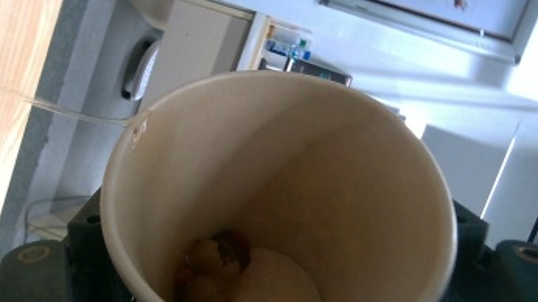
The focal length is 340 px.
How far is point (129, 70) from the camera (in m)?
1.903
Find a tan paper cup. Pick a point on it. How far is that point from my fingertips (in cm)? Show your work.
Where the fingertips would meet: pixel (257, 181), depth ≈ 11.2 cm
Tan paper cup: pixel (269, 154), depth ≈ 12.1 cm
Forward = object depth - fingertip depth = 12.1 - 11.2 = 0.9 cm
Right of the fingertips ≈ 0.5 cm
Down from the fingertips ≈ -0.9 cm
Total distance = √(forward² + right² + down²) = √(0.9² + 0.5² + (-0.9)²) = 1.4 cm
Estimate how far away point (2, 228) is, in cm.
135.0
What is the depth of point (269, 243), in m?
0.155
